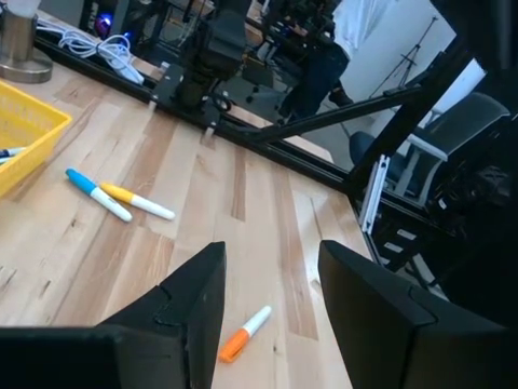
fingertips short of the yellow-capped marker at (118, 192) after moving the gripper 50 cm forward? Reply YES or NO.
Answer: NO.
With this view, which vertical direction should the gripper go to line up with the orange-capped marker at (233, 347)?
Answer: down
Determine whether the orange-capped marker at (233, 347) must be displaced right or left in the image frame to align with the gripper.
Answer: right
Left or right: which way does the orange-capped marker at (233, 347) travel to reach the yellow-capped marker at (118, 192) in this shot?
Answer: left
